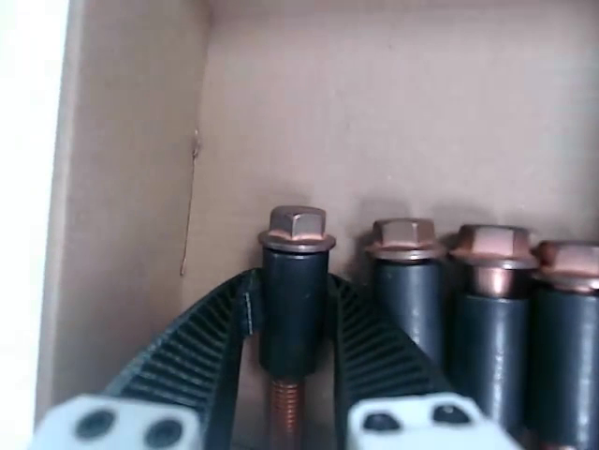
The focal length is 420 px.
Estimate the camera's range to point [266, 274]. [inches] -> 4.9
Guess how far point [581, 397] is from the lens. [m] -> 0.102
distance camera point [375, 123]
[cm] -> 13.6
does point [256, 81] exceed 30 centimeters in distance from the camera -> no
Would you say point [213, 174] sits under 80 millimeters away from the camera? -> no
